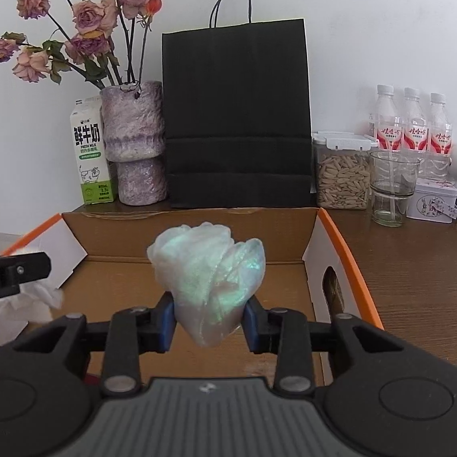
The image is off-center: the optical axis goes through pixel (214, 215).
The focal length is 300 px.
I need the 3D location of the iridescent crumpled plastic wad in the camera's coordinate frame (x right, y down, z forward). What is it in mm?
(0, 18, 119)
Give three numbers, x, y, z, in mm: the position of the seed jar relative to the camera, with axes x right, y down, z forward.
(227, -83, 466)
